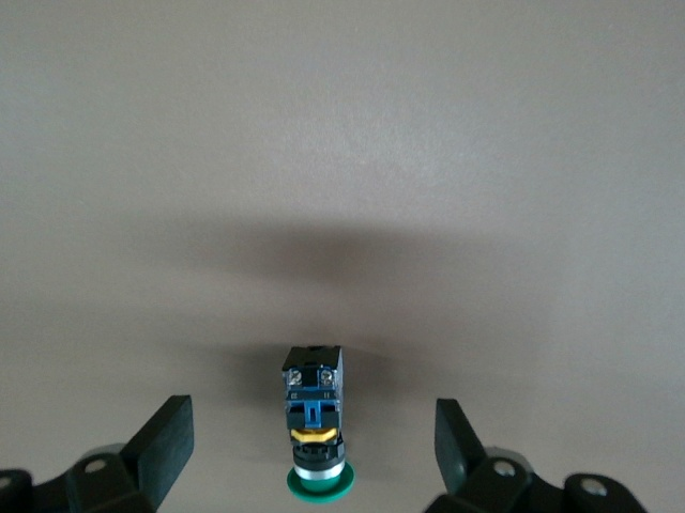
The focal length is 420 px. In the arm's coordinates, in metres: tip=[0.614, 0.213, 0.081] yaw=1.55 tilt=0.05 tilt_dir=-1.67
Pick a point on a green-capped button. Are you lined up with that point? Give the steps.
Green-capped button: at (314, 429)
Going straight down, the gripper lands at: (328, 360)
Offset right in the image ≈ -0.007 m
Offset up in the image ≈ -0.035 m
Image right, in the arm's axes = (cos(yaw), sin(yaw)) = (cos(1.55), sin(1.55)) = (0.021, 1.000)
Image up, in the arm's axes = (-sin(yaw), cos(yaw)) = (-1.000, 0.021)
Move = offset right × image right + offset up × image up = -0.007 × (0.021, 1.000) + (-0.035) × (-1.000, 0.021) = (0.035, -0.008) m
Target = tip + move = (0.614, 0.213) + (0.035, -0.008) = (0.649, 0.205) m
Distance to move = √(0.035² + (-0.008)²) = 0.036 m
Lined up (within 0.02 m)? 0.036 ≥ 0.02, so no
